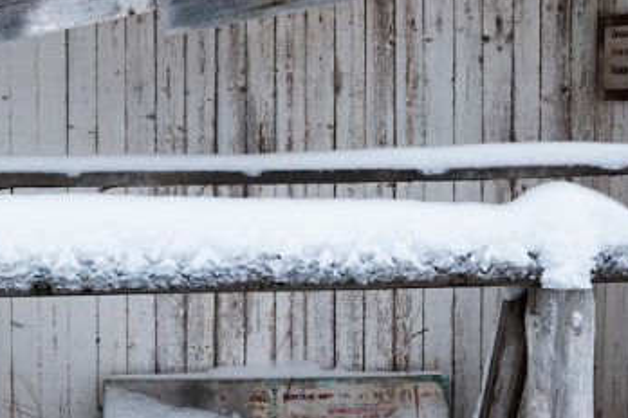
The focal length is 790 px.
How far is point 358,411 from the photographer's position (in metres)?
4.02

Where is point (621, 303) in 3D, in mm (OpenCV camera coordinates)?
(1511, 457, 4243)

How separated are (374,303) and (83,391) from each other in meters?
1.52

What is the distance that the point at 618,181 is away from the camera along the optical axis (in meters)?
4.24

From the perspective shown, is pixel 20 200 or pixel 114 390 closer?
pixel 20 200

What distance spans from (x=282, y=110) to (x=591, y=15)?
169 cm

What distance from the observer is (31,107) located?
378 cm

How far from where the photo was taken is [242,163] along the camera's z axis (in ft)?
12.3

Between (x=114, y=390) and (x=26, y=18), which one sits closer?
(x=26, y=18)

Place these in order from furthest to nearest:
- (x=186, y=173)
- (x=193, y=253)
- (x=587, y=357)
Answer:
(x=186, y=173) → (x=587, y=357) → (x=193, y=253)

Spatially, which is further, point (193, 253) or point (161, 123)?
point (161, 123)

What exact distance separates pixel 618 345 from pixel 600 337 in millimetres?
108

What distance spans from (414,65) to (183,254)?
229 centimetres

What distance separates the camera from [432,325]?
424cm

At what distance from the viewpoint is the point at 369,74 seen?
411 centimetres

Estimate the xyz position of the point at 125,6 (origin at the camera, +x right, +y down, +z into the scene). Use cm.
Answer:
(-61, -65, 247)

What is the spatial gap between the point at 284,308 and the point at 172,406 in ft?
2.38

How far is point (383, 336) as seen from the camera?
419 cm

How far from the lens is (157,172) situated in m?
3.61

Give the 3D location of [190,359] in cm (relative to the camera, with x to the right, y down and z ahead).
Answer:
(-62, 75, 402)

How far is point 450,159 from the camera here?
3.73 m

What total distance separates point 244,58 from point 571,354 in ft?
6.98

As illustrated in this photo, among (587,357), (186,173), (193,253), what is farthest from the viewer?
(186,173)
